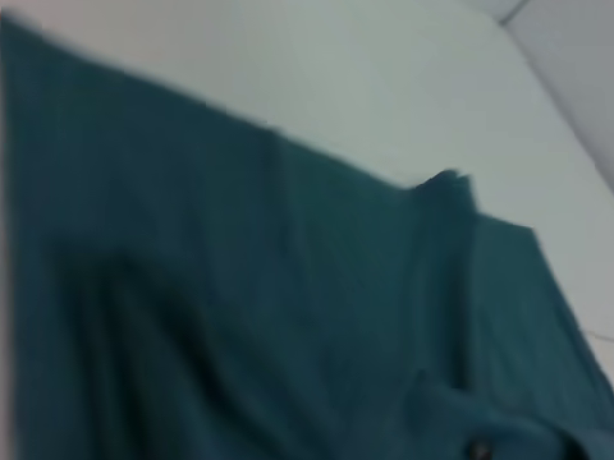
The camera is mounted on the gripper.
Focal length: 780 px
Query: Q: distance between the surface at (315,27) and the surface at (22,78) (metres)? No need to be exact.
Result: Just about 0.35 m.
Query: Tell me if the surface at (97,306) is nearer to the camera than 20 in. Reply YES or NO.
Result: YES
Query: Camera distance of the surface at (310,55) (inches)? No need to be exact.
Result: Roughly 25 in from the viewpoint.
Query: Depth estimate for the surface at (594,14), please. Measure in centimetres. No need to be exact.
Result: Roughly 105 cm from the viewpoint.
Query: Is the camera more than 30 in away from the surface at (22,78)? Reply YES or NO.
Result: NO
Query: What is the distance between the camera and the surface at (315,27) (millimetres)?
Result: Maybe 680 mm.
